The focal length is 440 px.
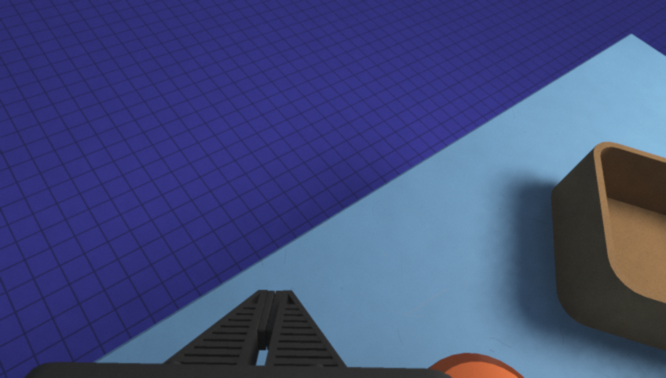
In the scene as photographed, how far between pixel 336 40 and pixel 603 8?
1.26 meters

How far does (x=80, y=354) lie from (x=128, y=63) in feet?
2.64

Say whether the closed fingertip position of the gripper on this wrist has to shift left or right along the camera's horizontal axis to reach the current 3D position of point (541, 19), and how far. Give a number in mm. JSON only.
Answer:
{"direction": "right", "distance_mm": 856}

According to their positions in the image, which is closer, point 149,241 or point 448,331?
point 448,331

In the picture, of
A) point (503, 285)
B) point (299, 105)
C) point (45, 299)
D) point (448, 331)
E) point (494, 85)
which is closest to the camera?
point (448, 331)

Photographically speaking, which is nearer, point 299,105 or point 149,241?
point 149,241

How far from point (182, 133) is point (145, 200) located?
0.22 m

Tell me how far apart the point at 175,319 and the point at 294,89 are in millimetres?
1093

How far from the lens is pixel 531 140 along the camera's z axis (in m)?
0.42

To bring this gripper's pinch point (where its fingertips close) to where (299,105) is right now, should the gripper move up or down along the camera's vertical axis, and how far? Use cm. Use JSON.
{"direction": "up", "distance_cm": 28.1}

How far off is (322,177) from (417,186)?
0.78 m

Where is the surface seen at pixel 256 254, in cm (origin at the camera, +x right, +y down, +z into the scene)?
(-17.2, 14.5, 98.6)

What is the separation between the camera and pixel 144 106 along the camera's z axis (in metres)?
1.17

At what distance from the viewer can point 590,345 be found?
0.31 metres

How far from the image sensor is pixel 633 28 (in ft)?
6.05

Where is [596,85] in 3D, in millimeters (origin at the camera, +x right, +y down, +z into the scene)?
(294, -115, 491)

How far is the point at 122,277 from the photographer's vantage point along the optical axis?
90.7 centimetres

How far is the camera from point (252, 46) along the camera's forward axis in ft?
4.53

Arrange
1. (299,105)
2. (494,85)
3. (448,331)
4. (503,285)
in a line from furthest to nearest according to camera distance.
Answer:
(494,85) > (299,105) > (503,285) > (448,331)

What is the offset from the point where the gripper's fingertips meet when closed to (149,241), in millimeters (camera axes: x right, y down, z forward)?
(-381, 76, 801)

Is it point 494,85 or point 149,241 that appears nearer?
point 149,241

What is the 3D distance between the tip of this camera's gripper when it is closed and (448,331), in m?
0.18

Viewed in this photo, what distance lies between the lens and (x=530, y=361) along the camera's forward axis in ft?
0.97

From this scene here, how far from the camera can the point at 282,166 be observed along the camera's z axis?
1136mm

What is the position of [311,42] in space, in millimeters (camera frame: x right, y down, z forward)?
(-71, -477, 1440)

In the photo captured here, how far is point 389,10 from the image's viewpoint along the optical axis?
1620 mm

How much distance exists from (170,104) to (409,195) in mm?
1001
